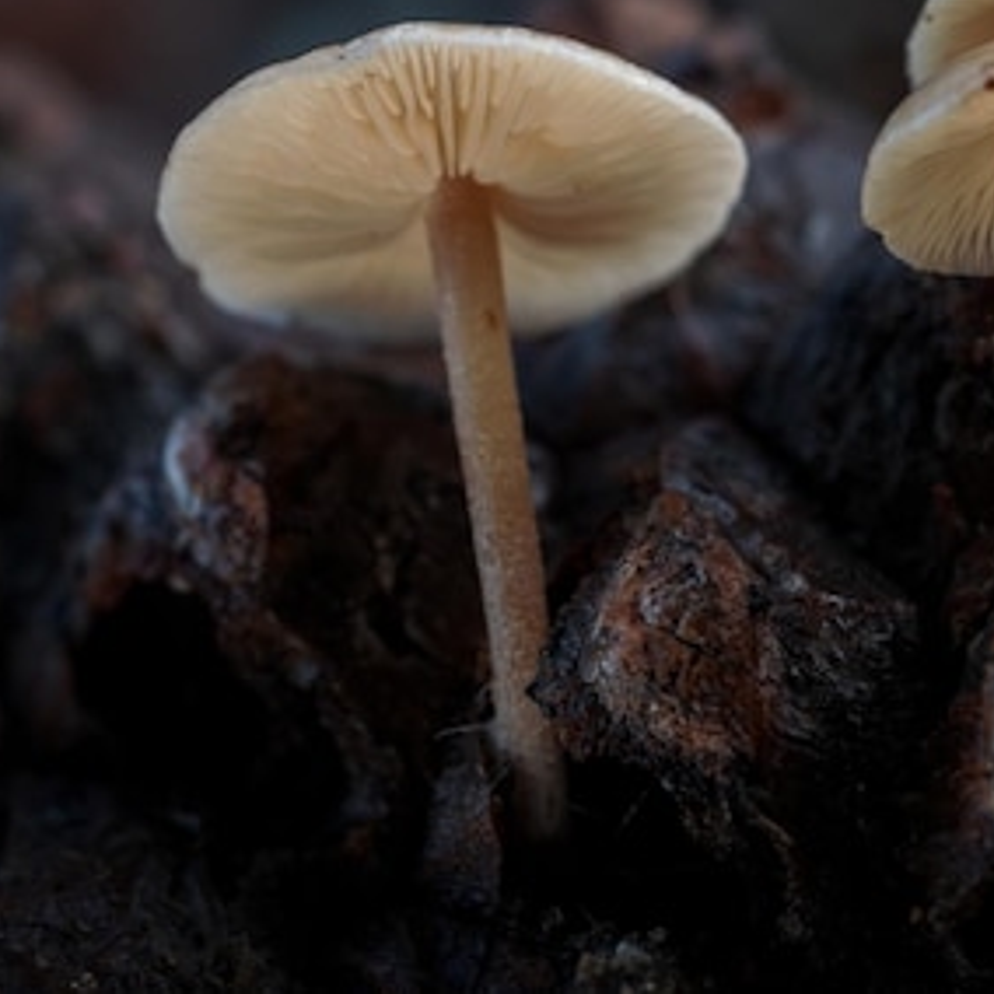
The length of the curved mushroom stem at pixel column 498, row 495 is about 2.5cm.
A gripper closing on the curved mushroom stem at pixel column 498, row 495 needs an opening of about 0.2cm.
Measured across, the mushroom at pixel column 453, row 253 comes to 2.1cm.
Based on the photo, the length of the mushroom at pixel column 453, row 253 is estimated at 3.1cm.
